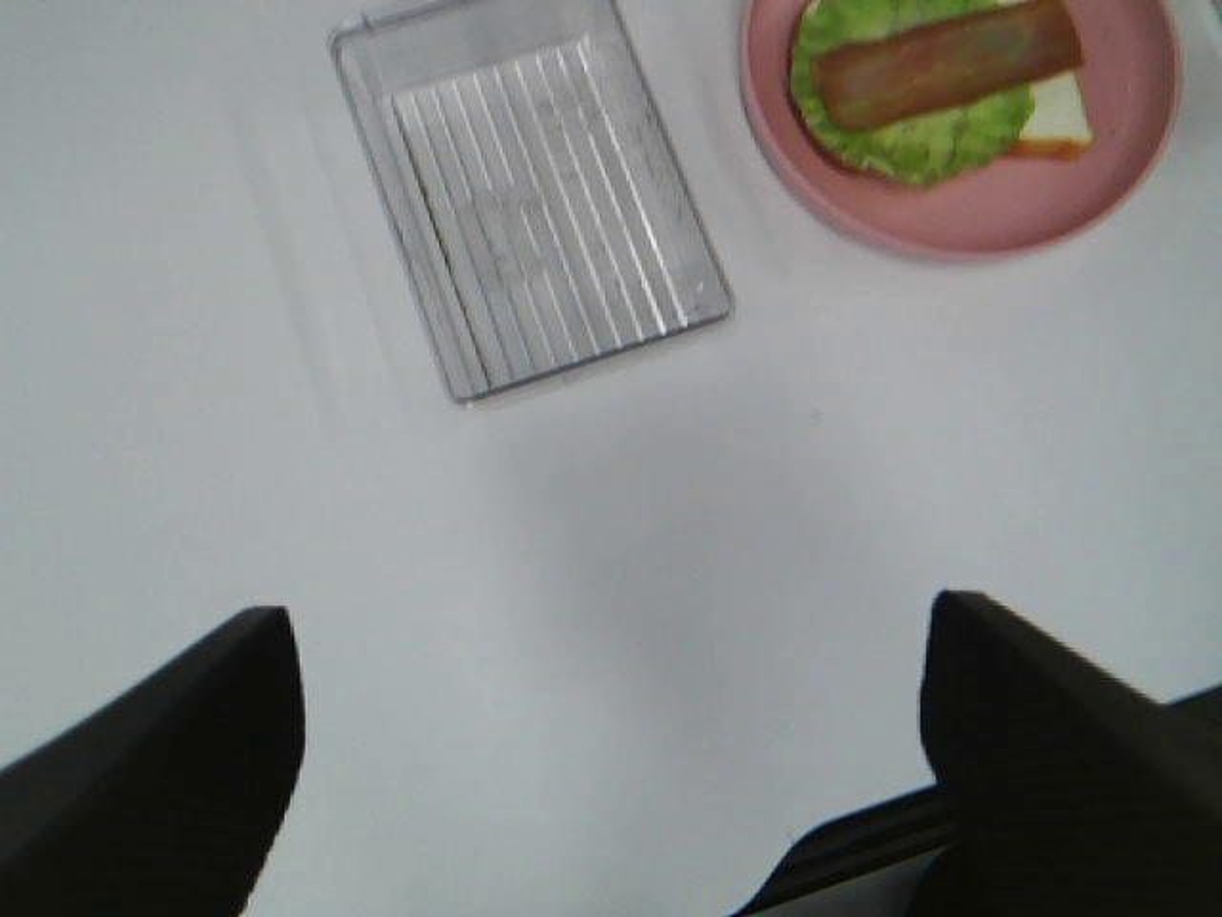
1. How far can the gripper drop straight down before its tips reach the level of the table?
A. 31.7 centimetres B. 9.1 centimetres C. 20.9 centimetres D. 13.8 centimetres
A.
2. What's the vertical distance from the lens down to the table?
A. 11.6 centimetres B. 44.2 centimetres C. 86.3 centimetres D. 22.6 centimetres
B.
